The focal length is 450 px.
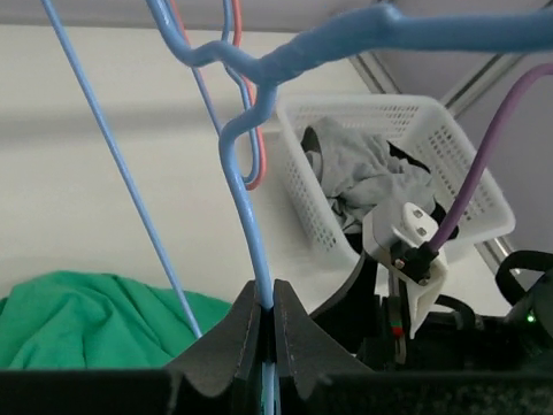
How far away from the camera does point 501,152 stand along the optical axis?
807 mm

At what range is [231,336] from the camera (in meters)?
0.094

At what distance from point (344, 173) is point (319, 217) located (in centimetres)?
7.1

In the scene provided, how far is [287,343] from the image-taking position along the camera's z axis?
0.296 ft

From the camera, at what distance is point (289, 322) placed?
102 millimetres

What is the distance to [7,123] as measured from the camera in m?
0.543

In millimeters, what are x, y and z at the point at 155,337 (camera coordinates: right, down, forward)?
(-120, 129, 440)

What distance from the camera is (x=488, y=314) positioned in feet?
2.328

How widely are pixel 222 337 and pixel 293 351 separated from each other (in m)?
0.017

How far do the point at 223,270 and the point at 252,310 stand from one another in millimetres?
452

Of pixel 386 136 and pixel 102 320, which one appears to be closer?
pixel 102 320

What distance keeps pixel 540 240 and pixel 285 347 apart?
0.831 m

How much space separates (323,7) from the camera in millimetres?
925

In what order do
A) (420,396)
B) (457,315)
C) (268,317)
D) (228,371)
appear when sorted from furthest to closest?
(457,315) > (268,317) > (228,371) > (420,396)

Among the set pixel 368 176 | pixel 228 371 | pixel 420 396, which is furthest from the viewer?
pixel 368 176

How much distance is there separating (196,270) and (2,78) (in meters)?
0.347

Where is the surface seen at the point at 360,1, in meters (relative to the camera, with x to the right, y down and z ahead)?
(0.174, -0.425, 0.960)

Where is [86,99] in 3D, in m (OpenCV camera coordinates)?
(-0.251, -0.143, 0.603)

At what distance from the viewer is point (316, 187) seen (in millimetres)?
549

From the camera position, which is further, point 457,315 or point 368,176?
point 368,176

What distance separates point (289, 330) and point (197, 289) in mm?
448

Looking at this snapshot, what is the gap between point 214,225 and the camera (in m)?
0.586

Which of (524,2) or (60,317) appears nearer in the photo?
(60,317)
